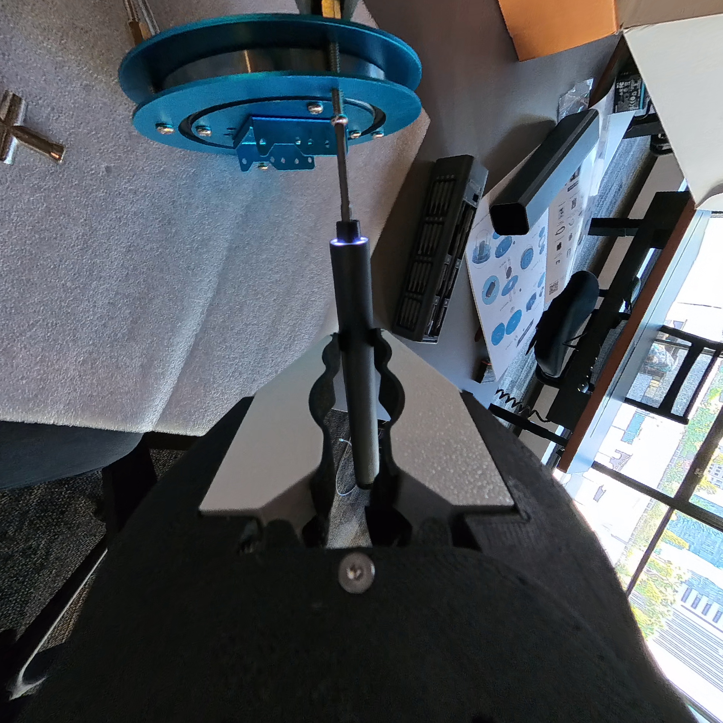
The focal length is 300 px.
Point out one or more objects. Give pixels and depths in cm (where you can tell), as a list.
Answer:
- cardboard box (555,27): 27.2 cm
- dark electric screwdriver (350,281): 12.6 cm
- long screw (339,118): 10.5 cm
- blue bracket (281,148)

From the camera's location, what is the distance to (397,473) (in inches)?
2.78

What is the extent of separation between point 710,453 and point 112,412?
355.5 centimetres

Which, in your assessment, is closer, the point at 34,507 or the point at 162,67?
the point at 162,67

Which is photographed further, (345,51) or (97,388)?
(97,388)

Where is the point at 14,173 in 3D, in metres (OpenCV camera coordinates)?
(-0.149, -0.081, 0.130)

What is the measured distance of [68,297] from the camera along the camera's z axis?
15.3 centimetres

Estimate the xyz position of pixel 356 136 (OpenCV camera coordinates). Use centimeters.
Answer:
(-0.3, -11.0, 14.7)

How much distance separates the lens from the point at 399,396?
95 mm

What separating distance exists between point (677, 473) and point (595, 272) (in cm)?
181.7

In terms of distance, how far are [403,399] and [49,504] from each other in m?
1.116

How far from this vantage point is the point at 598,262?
2.857 metres

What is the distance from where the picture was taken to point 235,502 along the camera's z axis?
2.55 inches

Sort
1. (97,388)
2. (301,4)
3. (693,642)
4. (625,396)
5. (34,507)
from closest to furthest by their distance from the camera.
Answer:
(301,4), (97,388), (34,507), (625,396), (693,642)

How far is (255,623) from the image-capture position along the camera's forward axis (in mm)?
45

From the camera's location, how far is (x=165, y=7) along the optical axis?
5.62 inches

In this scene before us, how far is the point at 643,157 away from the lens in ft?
9.061

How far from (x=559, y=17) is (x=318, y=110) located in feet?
1.041
